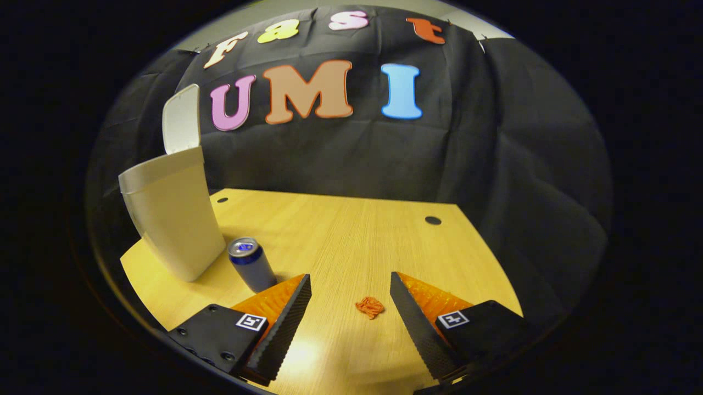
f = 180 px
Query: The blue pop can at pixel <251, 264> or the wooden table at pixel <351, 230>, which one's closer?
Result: The blue pop can.
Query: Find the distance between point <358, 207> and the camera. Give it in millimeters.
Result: 618 millimeters.
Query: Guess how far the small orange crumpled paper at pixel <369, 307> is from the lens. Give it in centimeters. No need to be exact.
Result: 26 centimeters.
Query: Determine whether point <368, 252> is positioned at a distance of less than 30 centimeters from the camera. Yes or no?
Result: No.
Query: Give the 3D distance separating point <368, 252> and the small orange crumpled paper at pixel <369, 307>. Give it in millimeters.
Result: 164 millimeters.
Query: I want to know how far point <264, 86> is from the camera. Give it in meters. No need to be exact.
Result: 0.54 meters.
